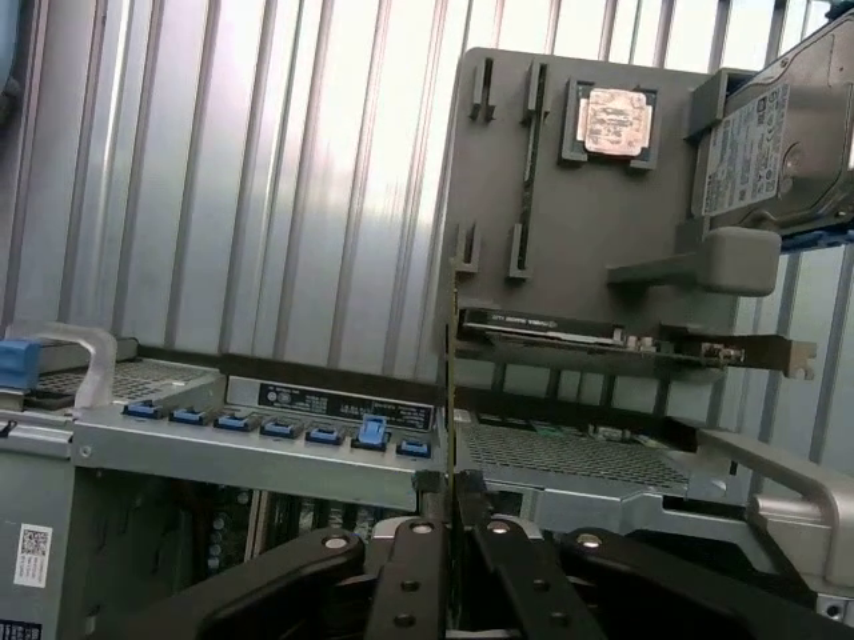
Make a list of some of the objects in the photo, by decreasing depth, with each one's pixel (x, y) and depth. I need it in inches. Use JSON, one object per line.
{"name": "gray plastic tool holder", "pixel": [537, 223], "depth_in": 14.3}
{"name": "CPU processor chip", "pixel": [611, 122], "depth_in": 13.7}

